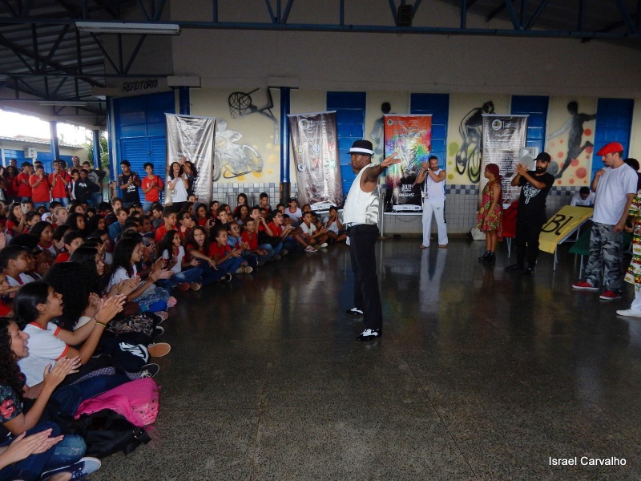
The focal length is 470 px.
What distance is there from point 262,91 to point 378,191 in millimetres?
3123

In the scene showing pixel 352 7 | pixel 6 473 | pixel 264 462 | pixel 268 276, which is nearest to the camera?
pixel 6 473

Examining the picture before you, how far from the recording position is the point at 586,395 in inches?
114

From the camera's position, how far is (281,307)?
4.69 m

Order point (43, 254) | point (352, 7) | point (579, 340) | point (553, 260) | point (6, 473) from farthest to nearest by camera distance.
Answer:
point (352, 7) > point (553, 260) > point (43, 254) > point (579, 340) > point (6, 473)

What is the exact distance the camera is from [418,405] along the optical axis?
2.76 meters

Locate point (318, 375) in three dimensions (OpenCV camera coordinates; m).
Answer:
(-0.01, 0.91, 3.14)

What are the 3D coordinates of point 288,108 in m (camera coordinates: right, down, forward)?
(-0.64, -2.68, 9.48)

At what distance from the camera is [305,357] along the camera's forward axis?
11.3 ft

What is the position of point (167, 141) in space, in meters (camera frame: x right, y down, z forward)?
(-2.97, -1.93, 9.07)

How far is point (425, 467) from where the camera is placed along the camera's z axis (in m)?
2.19

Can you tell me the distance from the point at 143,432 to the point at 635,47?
11.2m

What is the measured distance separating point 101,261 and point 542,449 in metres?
3.37

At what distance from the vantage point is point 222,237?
5781mm

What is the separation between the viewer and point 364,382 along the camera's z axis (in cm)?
304

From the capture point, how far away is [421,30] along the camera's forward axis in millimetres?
6539

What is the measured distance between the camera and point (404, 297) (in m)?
5.06

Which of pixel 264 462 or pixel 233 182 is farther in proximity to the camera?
pixel 233 182

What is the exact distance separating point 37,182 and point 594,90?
36.3ft

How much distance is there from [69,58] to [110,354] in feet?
41.0

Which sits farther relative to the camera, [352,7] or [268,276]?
[352,7]

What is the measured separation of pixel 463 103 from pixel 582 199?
302cm
